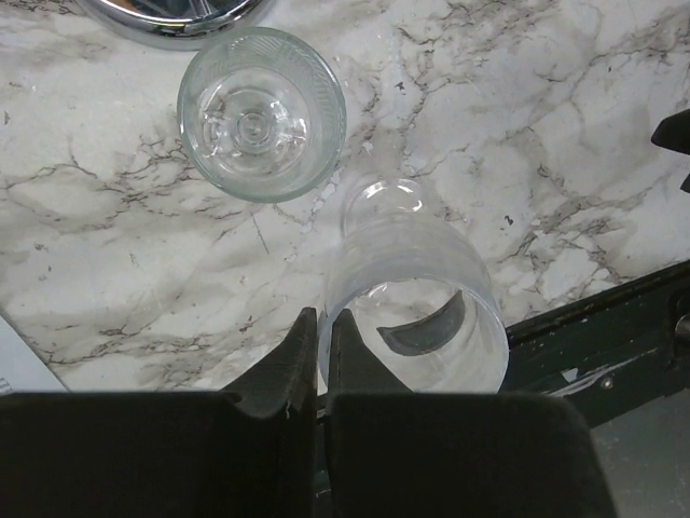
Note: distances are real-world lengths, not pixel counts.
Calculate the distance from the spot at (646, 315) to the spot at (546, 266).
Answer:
134 mm
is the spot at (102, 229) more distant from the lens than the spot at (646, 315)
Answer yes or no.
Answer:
no
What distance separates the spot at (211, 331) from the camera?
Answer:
300 mm
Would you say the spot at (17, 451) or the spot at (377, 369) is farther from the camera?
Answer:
the spot at (377, 369)
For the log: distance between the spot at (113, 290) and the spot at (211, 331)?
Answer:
69 mm
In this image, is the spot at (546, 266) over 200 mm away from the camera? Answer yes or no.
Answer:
yes
